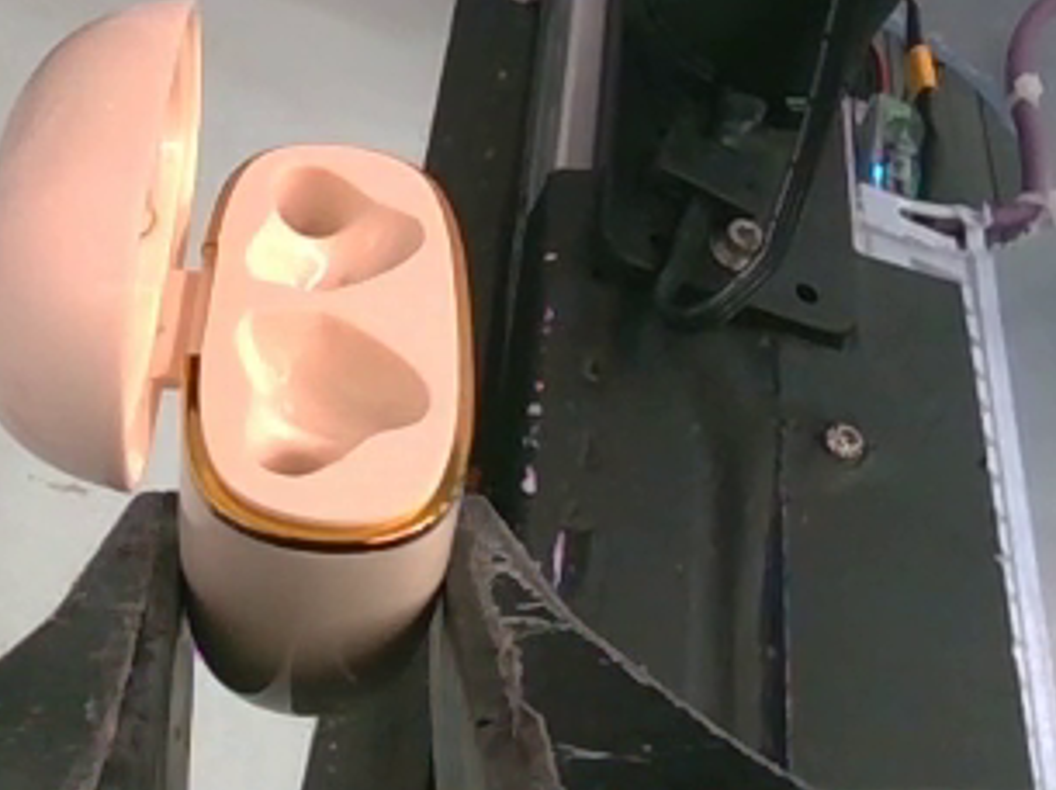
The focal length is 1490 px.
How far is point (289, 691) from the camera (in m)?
0.120
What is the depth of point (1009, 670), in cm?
32.7
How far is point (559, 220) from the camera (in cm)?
37.1
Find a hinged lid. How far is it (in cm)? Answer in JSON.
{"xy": [81, 206], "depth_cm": 10.5}
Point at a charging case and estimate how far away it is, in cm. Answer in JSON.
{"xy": [306, 344], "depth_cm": 11.9}
